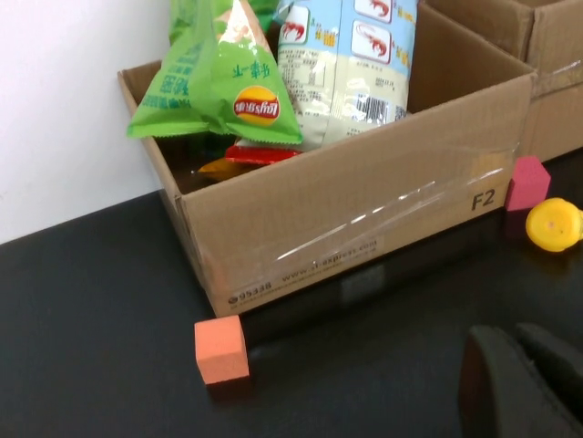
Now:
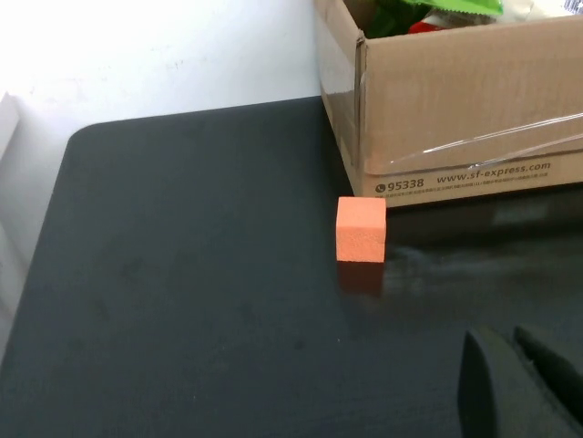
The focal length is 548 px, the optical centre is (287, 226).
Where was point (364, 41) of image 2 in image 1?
[181, 197]
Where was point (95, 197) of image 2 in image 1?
out of view
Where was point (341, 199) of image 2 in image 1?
[196, 326]
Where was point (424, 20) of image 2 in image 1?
[236, 144]
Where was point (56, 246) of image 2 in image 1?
out of view
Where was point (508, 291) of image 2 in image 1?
[361, 379]
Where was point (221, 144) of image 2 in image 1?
[67, 269]
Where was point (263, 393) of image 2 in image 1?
out of view
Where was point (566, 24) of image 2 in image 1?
[357, 142]
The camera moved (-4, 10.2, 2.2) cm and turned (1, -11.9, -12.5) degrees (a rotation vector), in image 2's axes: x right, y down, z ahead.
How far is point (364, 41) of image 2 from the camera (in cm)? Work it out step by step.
Same point in image 1: (181, 197)
Lens distortion: small
Corrected for the turn = (181, 197) rotated by (-1, 11.9, 12.5) degrees = (303, 197)
Parallax in y = 197 − 41 = 156 px
Pixels from centre = 197 − 226 = -29 px
Depth = (focal length × move down − pixels from centre × move ahead) ÷ parallax = (548 × 10.2 − (-29) × 2.2) ÷ 156 = (5589.6 − (-63.8)) ÷ 156 = 5653.4 ÷ 156 = 36.2 cm
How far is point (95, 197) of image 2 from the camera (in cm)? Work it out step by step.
Same point in image 1: out of view, so can't triangulate
Estimated depth ≈ 51.4 cm
